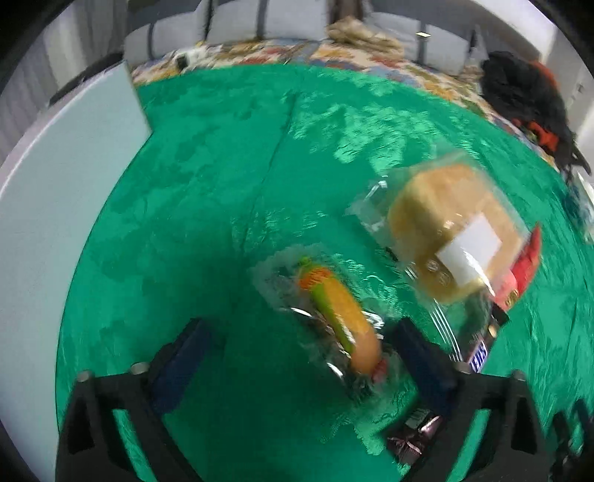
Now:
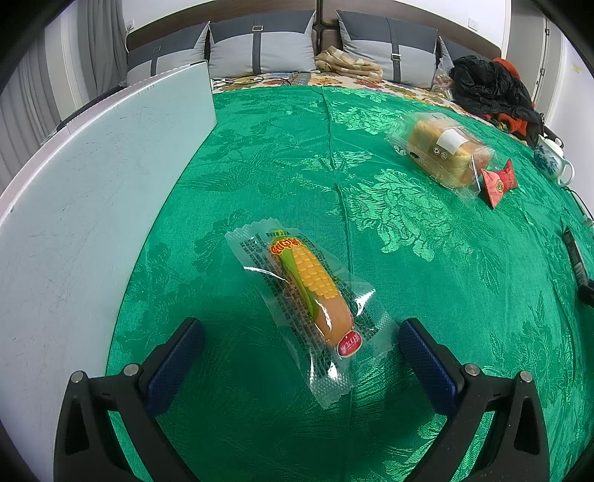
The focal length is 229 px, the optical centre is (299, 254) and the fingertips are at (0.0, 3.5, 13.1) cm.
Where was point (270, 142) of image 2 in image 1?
[184, 183]
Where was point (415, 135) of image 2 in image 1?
[405, 207]
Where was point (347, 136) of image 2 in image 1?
[298, 171]
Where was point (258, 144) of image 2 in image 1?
[169, 186]
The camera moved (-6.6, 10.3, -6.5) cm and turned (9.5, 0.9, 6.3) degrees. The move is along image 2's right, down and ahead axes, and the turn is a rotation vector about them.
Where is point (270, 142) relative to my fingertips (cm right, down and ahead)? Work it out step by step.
Same point in image 1: (184, 183)
Lens distortion: too large to triangulate
Depth ≈ 22.7 cm
Right of the camera ≈ -3.2 cm
Down from the camera ≈ -12.2 cm
Offset = (right, down, depth) − fingertips = (-3.2, -12.2, 22.7) − (0.0, 3.5, 13.1) = (-3.2, -15.7, 9.6) cm
Would closing now pinch that exact spot? no
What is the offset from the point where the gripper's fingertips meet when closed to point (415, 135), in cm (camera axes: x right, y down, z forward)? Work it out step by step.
Same point in image 1: (405, 207)
Lens distortion: too large to triangulate
Depth ≈ 18.1 cm
Right of the camera ≈ 11.4 cm
Down from the camera ≈ -11.7 cm
Offset = (right, down, depth) − fingertips = (11.4, -11.7, 18.1) − (0.0, 3.5, 13.1) = (11.4, -15.2, 5.0) cm
Would closing now pinch that exact spot? no
